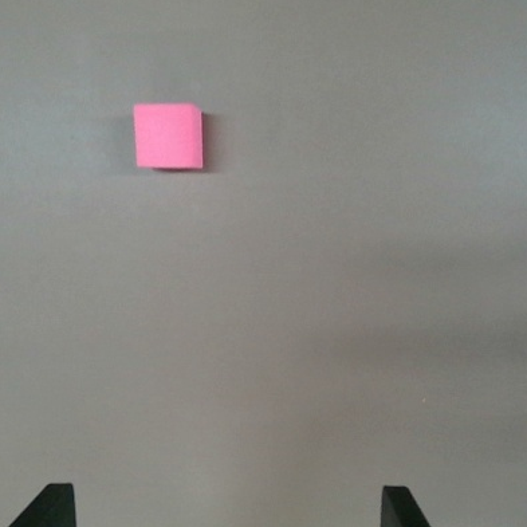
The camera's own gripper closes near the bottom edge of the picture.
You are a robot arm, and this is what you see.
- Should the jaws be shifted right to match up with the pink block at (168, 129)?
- No.
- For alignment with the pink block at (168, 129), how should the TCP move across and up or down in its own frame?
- Left 82 millimetres; up 220 millimetres.
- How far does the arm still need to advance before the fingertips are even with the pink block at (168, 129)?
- 373 millimetres.
